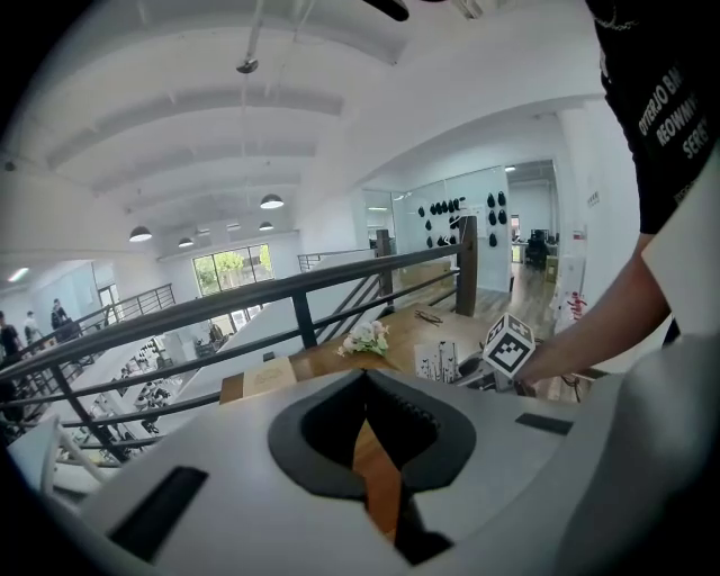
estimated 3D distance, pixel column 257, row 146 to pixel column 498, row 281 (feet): 19.3
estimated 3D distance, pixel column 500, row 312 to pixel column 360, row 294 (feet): 7.0
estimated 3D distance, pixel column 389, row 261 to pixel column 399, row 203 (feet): 13.0
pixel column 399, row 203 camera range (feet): 13.6
